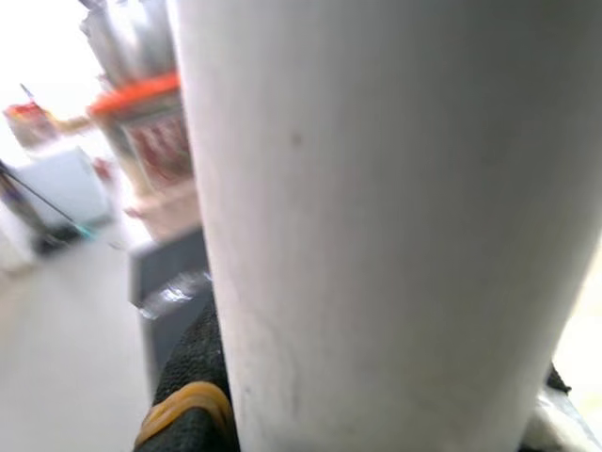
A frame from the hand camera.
- The point at (378, 314) — depth? I need it in centimeters. Number only.
= 5.3
- The white table leg at (376, 188) — depth? I need it in centimeters. Number only.
= 4.8
- The point at (419, 149) — depth? I need it in centimeters. Number only.
= 4.6
